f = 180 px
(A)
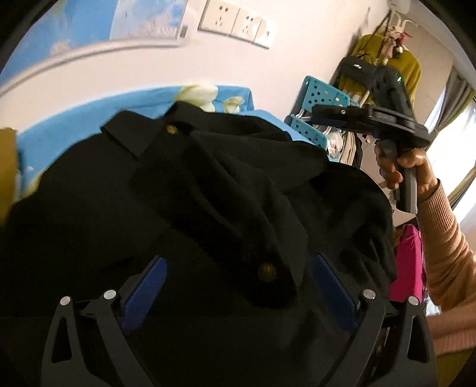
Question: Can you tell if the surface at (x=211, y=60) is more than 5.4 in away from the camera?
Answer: Yep.

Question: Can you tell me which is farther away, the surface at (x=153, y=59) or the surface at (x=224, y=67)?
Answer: surface at (x=224, y=67)

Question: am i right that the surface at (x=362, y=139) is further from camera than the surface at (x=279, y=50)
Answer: Yep.

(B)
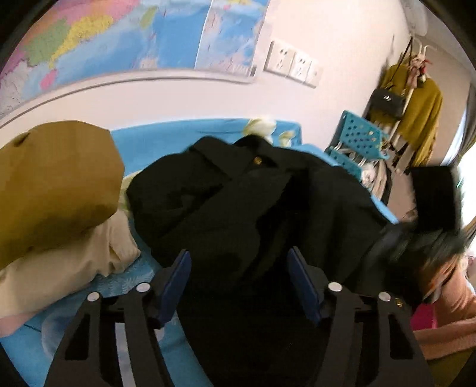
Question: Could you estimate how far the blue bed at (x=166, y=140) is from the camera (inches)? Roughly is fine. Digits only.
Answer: 12

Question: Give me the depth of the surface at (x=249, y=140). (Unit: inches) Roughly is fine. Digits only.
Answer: 13

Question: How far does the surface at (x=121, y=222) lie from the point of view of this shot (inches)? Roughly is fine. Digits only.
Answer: 7

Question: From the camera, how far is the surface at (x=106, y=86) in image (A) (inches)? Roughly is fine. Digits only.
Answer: 8

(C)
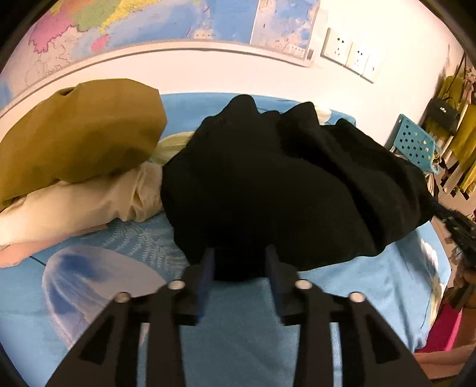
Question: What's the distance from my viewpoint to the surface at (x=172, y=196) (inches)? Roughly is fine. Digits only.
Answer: 6

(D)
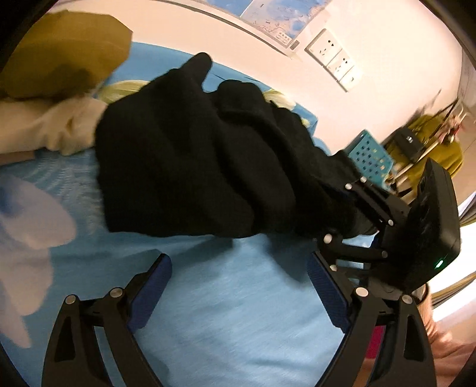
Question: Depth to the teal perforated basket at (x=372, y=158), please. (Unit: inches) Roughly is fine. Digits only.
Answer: 25

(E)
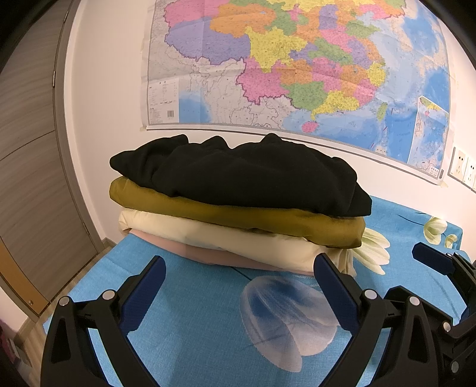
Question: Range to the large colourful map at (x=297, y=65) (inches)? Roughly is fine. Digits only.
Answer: 12

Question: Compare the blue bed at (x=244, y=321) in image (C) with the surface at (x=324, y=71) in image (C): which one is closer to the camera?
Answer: blue bed at (x=244, y=321) in image (C)

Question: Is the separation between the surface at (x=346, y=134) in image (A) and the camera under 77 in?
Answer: Yep.

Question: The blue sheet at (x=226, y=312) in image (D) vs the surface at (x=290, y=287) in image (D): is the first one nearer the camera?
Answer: Yep.

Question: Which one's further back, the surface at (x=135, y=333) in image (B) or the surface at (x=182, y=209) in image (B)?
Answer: surface at (x=182, y=209) in image (B)

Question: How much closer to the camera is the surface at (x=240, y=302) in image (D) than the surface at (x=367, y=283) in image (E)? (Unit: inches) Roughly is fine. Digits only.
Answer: 4

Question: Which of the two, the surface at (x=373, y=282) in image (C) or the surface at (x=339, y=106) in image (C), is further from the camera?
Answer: surface at (x=339, y=106) in image (C)

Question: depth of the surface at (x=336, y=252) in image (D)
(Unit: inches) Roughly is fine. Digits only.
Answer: 5

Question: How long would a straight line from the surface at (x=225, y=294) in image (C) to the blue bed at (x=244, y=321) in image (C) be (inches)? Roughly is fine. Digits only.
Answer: 1

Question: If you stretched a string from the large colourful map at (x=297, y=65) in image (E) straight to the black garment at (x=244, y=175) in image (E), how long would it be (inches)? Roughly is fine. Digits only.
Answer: 12

